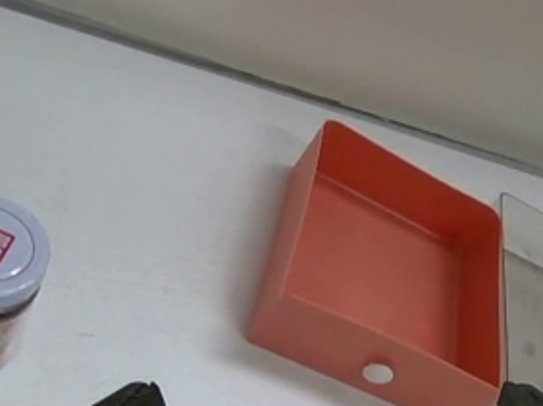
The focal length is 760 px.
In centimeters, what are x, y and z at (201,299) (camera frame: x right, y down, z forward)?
(-4.9, 6.9, 53.8)

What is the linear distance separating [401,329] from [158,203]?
0.21 metres

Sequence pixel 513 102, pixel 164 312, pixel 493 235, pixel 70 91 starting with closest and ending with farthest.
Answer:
pixel 164 312, pixel 70 91, pixel 493 235, pixel 513 102

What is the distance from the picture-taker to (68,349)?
47.2cm

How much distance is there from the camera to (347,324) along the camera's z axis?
0.50m

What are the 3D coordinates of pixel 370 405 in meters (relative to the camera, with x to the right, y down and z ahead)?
(0.074, 0.151, 0.545)

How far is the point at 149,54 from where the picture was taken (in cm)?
66.4

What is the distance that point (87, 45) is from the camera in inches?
25.12

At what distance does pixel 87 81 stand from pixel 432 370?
1.120 ft

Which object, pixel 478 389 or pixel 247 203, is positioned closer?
pixel 478 389

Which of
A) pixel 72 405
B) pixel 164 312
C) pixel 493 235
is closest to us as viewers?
pixel 72 405

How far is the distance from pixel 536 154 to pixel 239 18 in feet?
1.28

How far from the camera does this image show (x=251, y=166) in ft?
2.10

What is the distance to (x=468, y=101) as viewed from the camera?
2.567ft

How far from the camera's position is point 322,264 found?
60.6 centimetres

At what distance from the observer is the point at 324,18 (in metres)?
0.69

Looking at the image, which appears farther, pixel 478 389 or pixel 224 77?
pixel 224 77

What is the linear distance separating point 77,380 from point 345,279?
233 millimetres

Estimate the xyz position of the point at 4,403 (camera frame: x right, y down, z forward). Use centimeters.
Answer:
(-15.1, 11.5, 43.5)

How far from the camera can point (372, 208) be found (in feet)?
2.21

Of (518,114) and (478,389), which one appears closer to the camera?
(478,389)

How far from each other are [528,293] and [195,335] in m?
0.36

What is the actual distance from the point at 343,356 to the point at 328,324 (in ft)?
0.12
